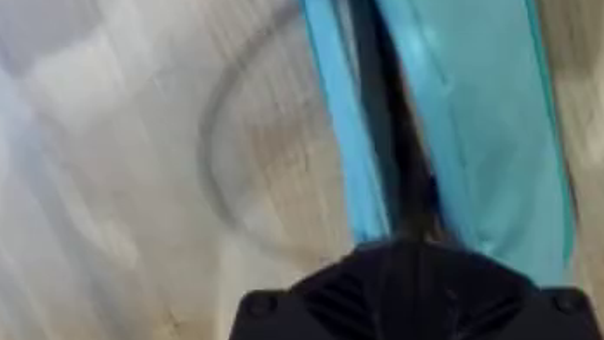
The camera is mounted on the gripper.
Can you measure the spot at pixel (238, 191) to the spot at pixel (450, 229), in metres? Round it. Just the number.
0.13
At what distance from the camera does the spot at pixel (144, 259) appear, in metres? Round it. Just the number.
0.33
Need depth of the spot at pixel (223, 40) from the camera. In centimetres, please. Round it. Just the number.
29
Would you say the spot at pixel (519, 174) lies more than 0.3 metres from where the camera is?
nope
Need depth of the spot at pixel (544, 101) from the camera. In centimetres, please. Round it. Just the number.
22
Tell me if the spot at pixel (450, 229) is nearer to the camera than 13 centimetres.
nope
